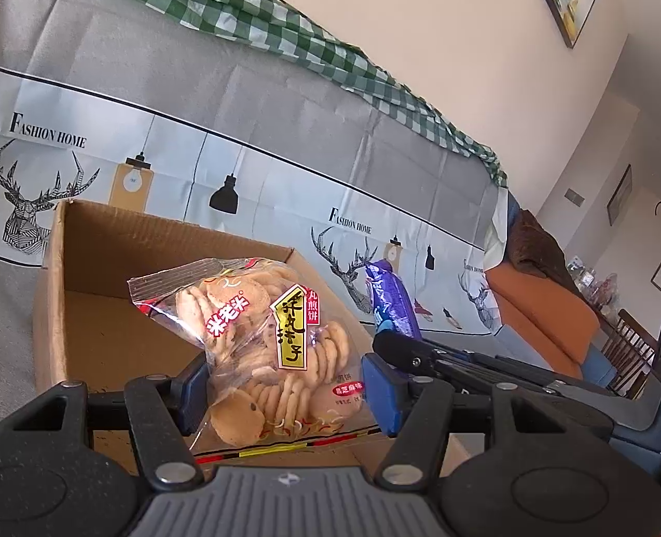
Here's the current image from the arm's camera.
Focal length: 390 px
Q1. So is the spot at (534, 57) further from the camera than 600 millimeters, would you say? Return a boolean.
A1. True

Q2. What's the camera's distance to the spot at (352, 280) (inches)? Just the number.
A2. 32.9

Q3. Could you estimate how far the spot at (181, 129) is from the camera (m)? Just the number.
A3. 0.552

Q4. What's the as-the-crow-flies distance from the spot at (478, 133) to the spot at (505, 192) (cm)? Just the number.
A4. 24.3

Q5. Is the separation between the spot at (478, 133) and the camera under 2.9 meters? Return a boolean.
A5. True

